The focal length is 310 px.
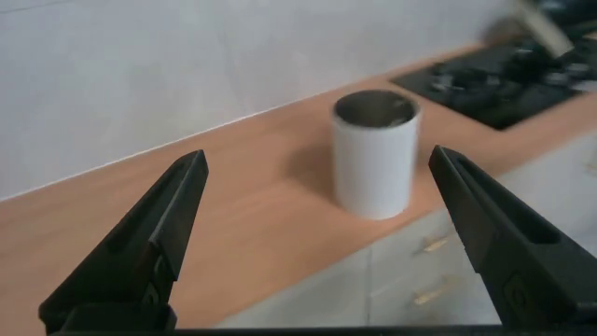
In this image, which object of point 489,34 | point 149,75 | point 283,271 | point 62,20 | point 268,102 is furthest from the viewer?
point 489,34

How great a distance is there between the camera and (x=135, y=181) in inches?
29.23

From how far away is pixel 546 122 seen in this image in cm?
75.2

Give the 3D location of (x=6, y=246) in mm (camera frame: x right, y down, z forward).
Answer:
(-610, 158, 625)

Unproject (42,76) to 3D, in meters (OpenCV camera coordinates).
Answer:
(-0.566, -0.211, 0.661)

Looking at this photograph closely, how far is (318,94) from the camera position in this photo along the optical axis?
3.288ft

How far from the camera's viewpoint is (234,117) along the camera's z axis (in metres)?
0.925

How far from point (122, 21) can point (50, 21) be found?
5.22 inches

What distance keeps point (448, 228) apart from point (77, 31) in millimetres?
926

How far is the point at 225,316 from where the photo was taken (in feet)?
1.520

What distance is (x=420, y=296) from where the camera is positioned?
91.8 centimetres

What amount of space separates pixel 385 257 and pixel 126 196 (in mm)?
599

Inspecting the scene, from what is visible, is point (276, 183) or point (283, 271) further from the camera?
point (276, 183)

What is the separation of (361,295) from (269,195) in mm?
317

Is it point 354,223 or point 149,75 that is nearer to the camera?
point 354,223

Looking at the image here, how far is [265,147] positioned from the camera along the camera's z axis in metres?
0.792

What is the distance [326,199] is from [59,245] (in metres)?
0.557

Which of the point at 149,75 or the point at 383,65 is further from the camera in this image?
the point at 383,65

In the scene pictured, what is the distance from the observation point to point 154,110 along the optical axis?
2.653ft

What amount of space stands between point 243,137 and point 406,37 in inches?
27.07

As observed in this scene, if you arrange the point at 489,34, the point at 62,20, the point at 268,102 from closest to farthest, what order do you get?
the point at 62,20 < the point at 268,102 < the point at 489,34

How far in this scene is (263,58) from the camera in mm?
866

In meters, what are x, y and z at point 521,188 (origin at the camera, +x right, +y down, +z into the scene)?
(0.527, 0.039, 0.707)
